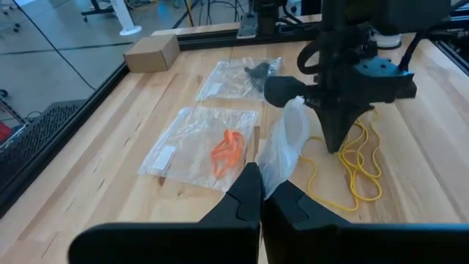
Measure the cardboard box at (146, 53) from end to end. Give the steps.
Real size: about 13.7 cm
Opposite edges: (124, 56), (178, 51)
Apparent size = sqrt((178 - 124)^2 + (56 - 51)^2) = 54 px
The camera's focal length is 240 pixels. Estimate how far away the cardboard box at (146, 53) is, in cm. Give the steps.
Distance = focal length * real size / apparent size = 240 * 13.7 / 54 = 60.9 cm
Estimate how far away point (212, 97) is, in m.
0.479
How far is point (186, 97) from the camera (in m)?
0.497
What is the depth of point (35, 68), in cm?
269.6
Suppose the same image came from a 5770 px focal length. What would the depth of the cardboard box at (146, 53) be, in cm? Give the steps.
Distance = focal length * real size / apparent size = 5770 * 13.7 / 54 = 1463.9 cm
